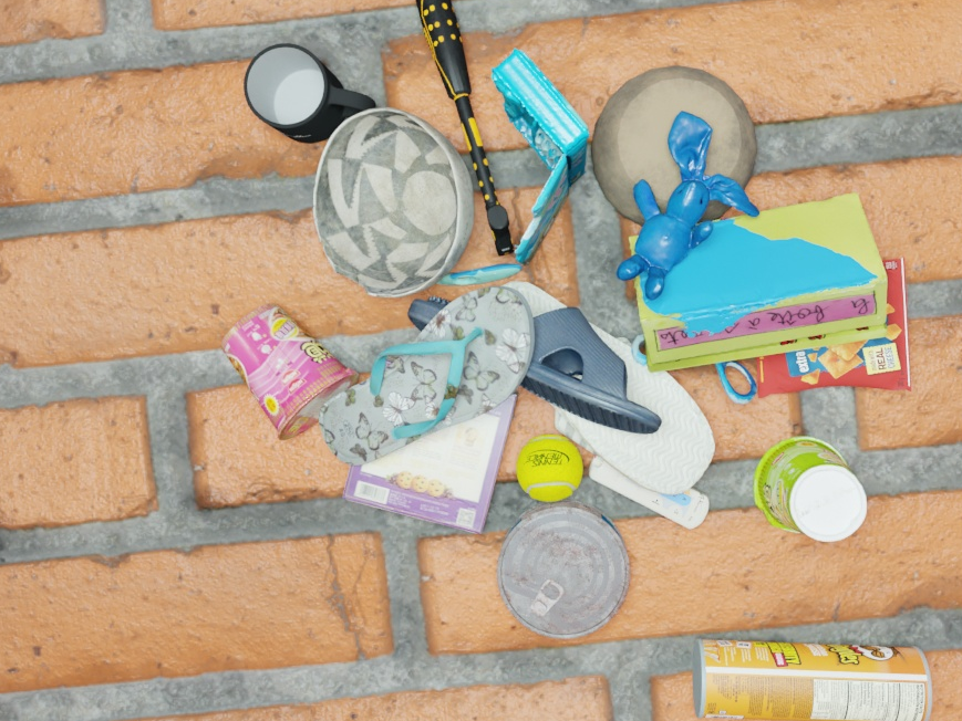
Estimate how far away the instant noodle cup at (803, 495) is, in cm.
96.8
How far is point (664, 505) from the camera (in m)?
1.008
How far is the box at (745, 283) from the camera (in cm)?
94.1
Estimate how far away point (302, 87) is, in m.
0.940
